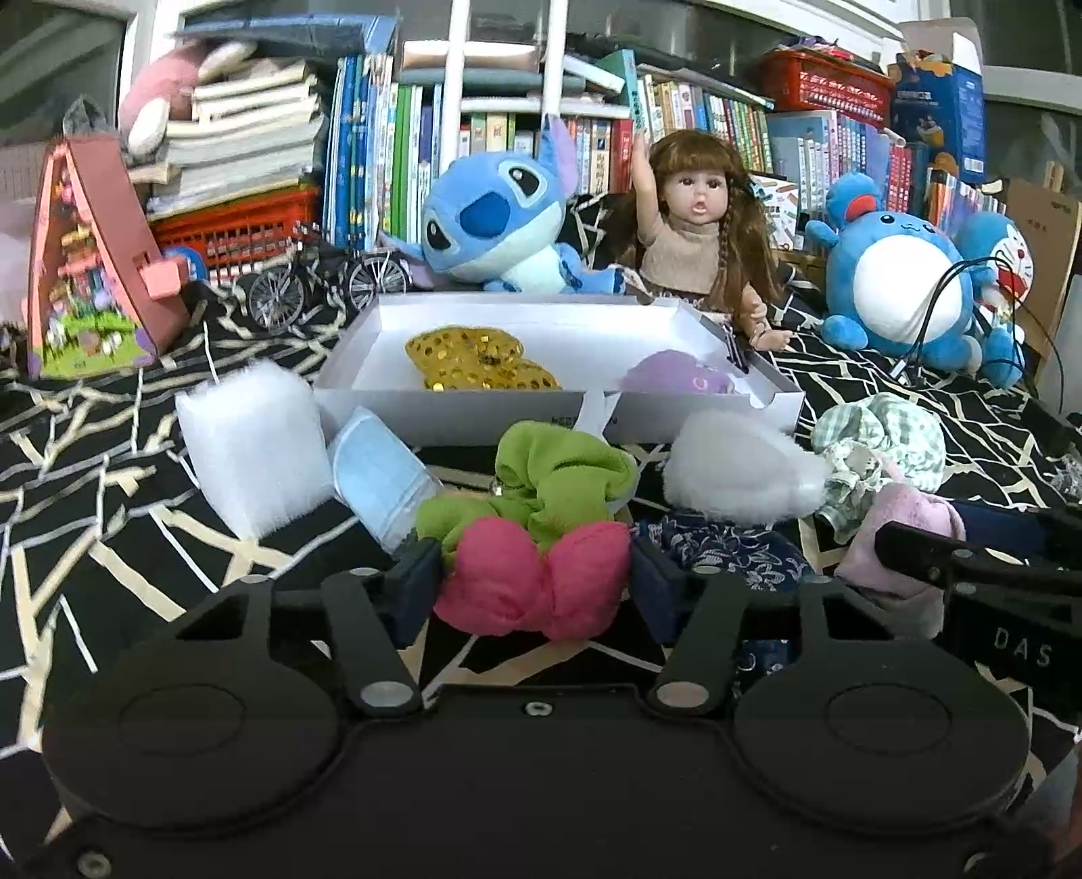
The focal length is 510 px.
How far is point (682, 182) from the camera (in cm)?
46.0
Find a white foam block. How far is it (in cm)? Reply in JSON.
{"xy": [249, 453], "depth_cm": 18.8}
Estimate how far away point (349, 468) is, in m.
0.229
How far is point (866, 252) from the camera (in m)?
0.470
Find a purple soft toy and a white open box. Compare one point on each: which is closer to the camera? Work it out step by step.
Purple soft toy: at (676, 376), depth ≈ 30.2 cm
White open box: at (473, 412), depth ≈ 26.8 cm
Comparison: 26.8 < 30.2
Closer to the camera: white open box
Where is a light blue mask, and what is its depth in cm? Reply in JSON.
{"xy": [385, 480], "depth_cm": 21.4}
